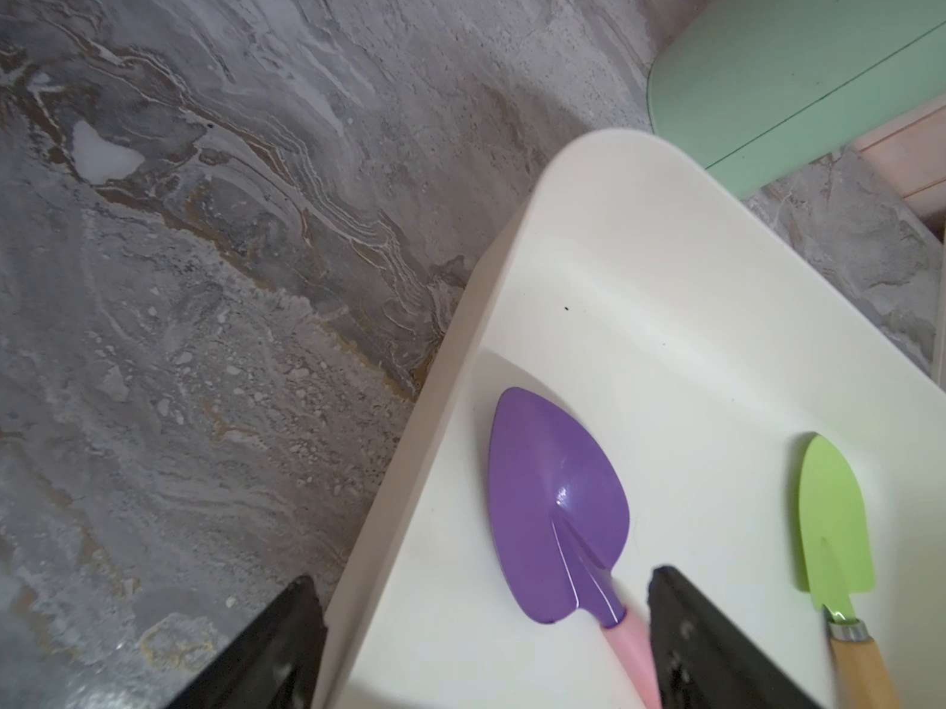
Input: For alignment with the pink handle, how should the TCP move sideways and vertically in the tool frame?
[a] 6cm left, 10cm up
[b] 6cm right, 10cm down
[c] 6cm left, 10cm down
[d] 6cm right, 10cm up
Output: b
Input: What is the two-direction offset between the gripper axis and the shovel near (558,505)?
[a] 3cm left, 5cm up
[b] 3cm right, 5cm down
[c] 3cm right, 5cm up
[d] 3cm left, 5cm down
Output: b
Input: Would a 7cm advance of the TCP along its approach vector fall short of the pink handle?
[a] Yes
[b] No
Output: b
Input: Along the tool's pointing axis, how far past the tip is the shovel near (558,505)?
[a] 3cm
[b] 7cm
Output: b
